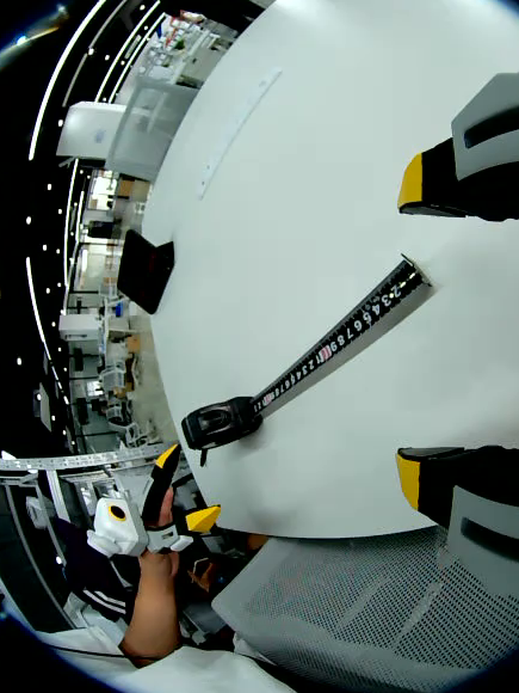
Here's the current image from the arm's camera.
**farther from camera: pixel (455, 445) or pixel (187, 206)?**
The farther one is pixel (187, 206).

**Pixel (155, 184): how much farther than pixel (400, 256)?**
Estimated 57.7cm.

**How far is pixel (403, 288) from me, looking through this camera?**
Approximately 14.5cm.

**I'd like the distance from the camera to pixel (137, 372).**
Estimated at 406.3cm.

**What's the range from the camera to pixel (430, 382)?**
I'd estimate 14.3cm.

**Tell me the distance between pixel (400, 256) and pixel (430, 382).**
Estimated: 9.3cm.

